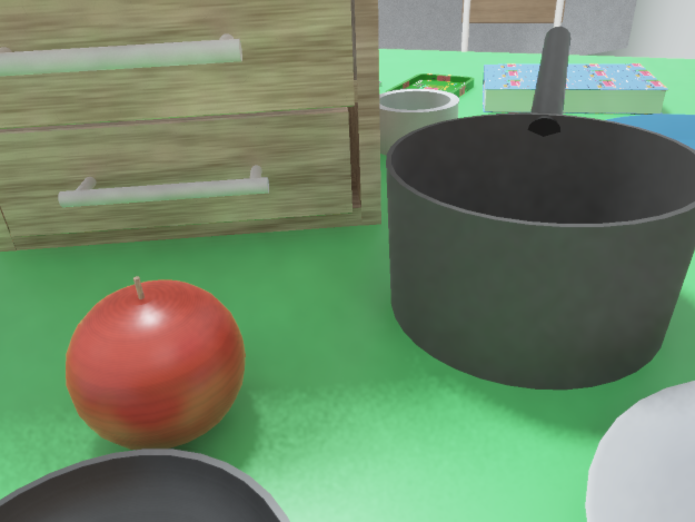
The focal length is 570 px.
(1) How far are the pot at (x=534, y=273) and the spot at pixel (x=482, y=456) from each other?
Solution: 8.6 centimeters
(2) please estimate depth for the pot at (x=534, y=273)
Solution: 25.6 centimeters
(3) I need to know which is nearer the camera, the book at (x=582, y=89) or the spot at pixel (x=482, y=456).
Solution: the spot at pixel (x=482, y=456)
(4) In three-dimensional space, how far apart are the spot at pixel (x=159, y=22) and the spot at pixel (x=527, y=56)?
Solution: 83.7 centimeters
